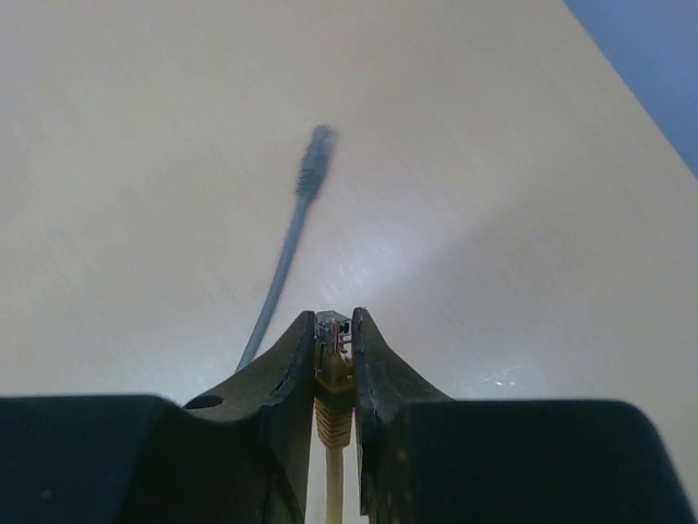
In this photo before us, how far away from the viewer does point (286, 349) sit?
10.7 cm

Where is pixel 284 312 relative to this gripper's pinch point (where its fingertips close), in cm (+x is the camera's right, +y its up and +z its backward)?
(-3.4, -0.9, -10.5)

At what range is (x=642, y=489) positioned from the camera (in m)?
0.03

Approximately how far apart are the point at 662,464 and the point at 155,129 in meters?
0.30

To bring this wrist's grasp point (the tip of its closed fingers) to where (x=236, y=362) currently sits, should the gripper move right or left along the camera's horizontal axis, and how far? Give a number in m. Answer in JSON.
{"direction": "left", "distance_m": 0.061}

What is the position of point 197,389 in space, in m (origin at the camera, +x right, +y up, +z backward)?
(-0.087, -0.071, -0.245)

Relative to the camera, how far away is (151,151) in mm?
270

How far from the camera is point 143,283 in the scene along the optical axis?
255mm

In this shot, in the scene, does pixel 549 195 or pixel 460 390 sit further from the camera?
pixel 549 195

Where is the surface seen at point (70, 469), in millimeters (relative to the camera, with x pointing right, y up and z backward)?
(-21, -15, -31)

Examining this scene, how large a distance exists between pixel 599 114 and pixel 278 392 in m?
0.30

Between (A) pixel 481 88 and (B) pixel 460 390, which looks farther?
(A) pixel 481 88

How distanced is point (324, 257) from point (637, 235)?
19.9 cm

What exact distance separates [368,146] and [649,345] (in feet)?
0.70

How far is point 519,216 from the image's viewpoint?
10.62 inches

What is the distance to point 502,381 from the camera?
0.830ft

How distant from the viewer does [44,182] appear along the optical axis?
0.26 metres

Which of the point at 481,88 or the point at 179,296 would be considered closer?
the point at 179,296

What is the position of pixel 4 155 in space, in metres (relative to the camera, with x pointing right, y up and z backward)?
(-0.216, 0.068, -0.266)

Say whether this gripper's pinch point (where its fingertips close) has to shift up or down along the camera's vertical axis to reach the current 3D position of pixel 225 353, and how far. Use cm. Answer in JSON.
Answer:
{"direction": "down", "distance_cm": 3.2}

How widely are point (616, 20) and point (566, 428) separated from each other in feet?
1.11

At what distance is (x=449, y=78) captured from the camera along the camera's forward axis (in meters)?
0.28

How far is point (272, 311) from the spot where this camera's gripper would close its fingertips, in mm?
113

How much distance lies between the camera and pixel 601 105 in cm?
28.5

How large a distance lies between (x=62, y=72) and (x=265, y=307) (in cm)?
20.5
